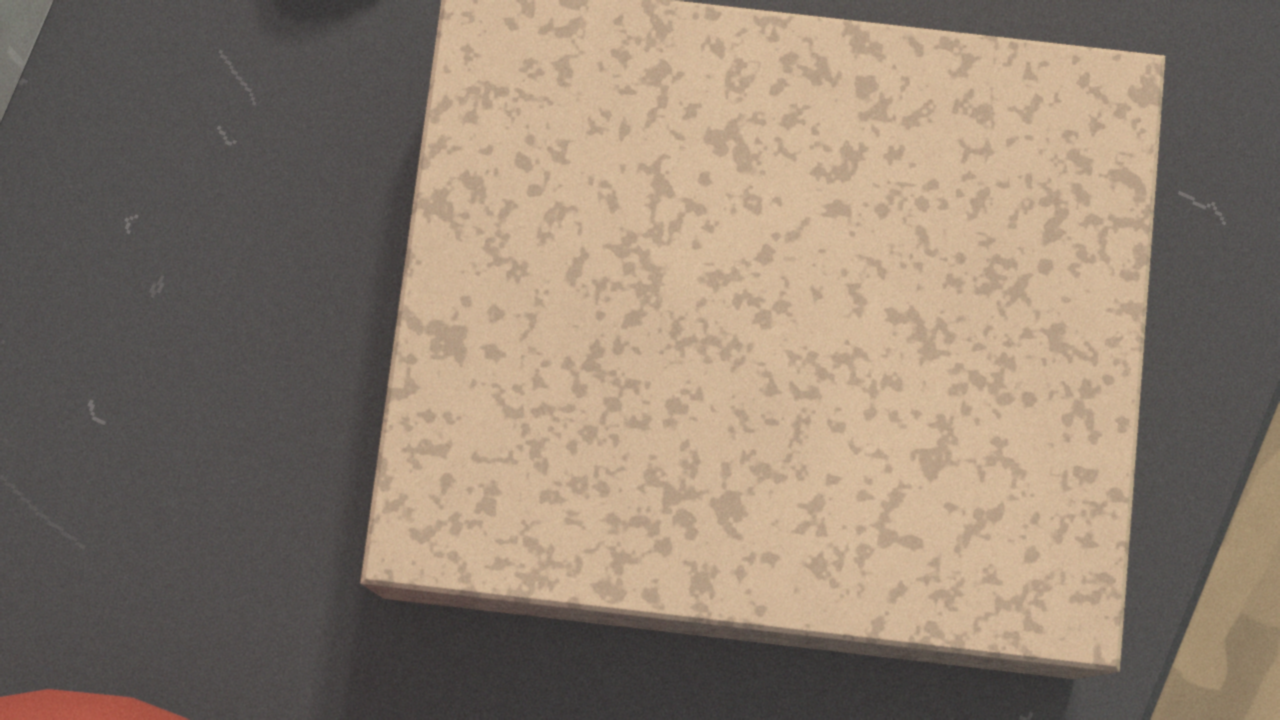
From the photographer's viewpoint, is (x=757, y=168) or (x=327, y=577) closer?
(x=757, y=168)

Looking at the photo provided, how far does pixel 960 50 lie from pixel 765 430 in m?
0.073

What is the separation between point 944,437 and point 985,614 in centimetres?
2.9

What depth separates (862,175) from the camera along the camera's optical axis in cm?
35.9

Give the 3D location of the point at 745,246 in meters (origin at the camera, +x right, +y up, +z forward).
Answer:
(0.018, 0.019, 0.357)

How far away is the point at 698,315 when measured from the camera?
0.355 metres

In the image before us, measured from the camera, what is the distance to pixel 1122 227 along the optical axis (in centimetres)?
35.8

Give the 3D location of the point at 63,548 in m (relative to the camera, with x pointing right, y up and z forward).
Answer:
(-0.103, -0.034, 0.383)

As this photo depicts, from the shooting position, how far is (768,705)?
37.9 centimetres

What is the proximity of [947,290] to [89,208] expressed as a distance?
0.517 ft

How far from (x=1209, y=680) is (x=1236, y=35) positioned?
948mm

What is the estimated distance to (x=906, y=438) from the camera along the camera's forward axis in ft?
1.153

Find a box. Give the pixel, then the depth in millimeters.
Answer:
(773, 332), 355 millimeters

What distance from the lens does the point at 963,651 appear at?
0.346 metres

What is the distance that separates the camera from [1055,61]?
363mm

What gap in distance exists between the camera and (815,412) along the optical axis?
13.86 inches

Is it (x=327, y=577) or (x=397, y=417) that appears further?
(x=327, y=577)
